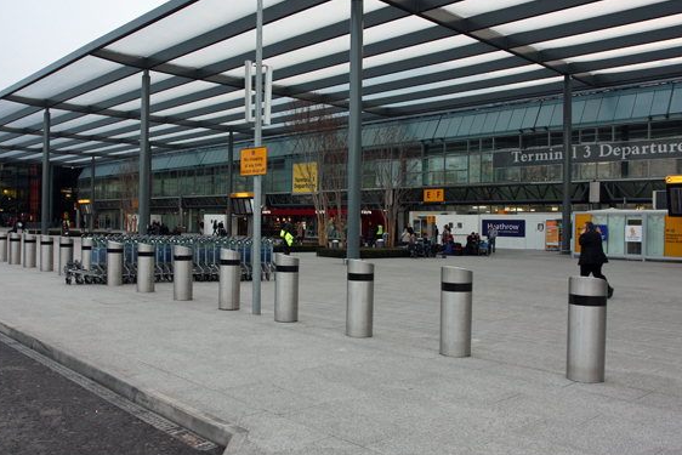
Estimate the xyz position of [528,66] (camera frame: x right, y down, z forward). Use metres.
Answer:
(8.45, -7.28, 26.41)

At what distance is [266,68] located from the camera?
10.5m

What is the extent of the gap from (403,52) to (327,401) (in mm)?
20328

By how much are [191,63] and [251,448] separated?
24.0 meters

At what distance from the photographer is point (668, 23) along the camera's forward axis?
2028 centimetres

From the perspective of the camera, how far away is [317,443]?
3.97m

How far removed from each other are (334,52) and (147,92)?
29.4 feet

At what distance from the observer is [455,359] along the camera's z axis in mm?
6621

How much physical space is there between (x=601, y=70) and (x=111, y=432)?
28458 millimetres

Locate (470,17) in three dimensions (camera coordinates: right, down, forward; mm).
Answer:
(4437, -7216, 20072)

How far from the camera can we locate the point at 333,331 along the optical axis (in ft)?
26.9

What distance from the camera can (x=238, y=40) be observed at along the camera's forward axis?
22.0 metres

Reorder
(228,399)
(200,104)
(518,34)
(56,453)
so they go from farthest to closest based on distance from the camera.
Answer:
(200,104) → (518,34) → (228,399) → (56,453)

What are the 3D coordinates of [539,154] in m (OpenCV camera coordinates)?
(8.73, -3.21, 25.84)

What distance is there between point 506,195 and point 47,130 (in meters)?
29.4

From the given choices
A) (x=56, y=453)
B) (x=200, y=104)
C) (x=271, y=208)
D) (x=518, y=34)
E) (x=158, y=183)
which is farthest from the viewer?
(x=158, y=183)

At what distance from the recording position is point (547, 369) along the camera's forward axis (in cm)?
623

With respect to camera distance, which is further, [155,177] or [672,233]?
[155,177]

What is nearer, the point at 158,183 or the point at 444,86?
the point at 444,86

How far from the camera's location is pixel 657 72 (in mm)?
26454

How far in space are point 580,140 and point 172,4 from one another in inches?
1032

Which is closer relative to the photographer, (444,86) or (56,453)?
(56,453)

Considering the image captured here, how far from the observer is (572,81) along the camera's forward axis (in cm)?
2860
